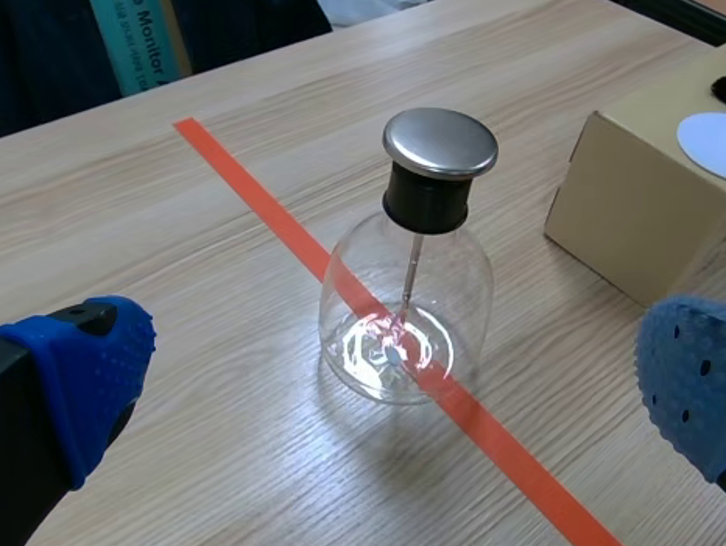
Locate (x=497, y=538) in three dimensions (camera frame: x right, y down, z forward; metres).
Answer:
(0.067, 0.132, 0.300)

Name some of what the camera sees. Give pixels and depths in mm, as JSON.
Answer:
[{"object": "thin rod", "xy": [412, 278], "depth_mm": 295}]

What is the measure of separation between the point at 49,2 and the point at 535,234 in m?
0.453

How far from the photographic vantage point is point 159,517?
298mm

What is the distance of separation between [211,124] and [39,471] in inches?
18.96

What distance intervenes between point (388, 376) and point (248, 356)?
91 mm

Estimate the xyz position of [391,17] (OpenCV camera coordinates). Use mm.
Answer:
(31, -280, 684)

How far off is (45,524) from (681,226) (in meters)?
0.385

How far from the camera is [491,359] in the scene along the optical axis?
0.376m

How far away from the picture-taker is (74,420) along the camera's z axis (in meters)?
0.089

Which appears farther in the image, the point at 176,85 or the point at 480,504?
the point at 176,85

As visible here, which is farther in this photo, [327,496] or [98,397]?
[327,496]

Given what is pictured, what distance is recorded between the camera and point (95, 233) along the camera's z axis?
433 millimetres

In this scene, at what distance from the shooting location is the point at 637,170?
37.4 cm

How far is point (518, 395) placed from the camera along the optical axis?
0.359m

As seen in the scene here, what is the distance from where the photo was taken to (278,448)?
32.7 centimetres

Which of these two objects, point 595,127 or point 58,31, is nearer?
point 595,127

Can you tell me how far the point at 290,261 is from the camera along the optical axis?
0.423 meters
